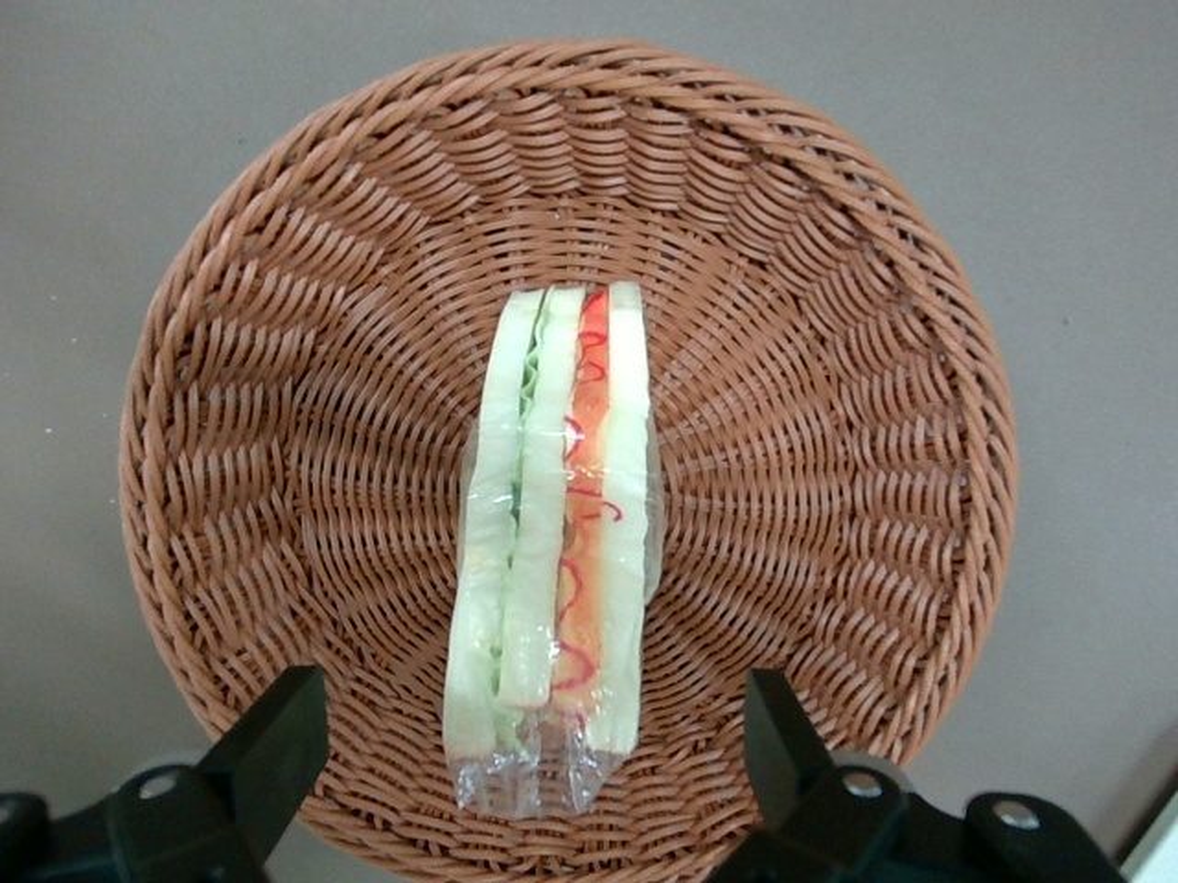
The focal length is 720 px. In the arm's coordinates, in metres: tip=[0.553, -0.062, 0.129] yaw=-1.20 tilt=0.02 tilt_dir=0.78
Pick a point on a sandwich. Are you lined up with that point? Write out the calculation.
Sandwich: at (553, 552)
Going straight down, the gripper lands at: (541, 673)
Error right in the image ≈ 0.001 m
Error up in the image ≈ 0.023 m
Image right, in the arm's axes = (cos(yaw), sin(yaw)) = (cos(-1.20), sin(-1.20)) = (0.362, -0.932)
Image up, in the arm's axes = (-sin(yaw), cos(yaw)) = (0.932, 0.362)
Move = error right × image right + error up × image up = 0.001 × (0.362, -0.932) + 0.023 × (0.932, 0.362) = (0.022, 0.007) m
New position = tip + move = (0.553, -0.062) + (0.022, 0.007) = (0.575, -0.055) m
Length of the move = √(0.022² + 0.007²) = 0.023 m
Lined up (within 0.02 m)? 0.023 ≥ 0.02, so no
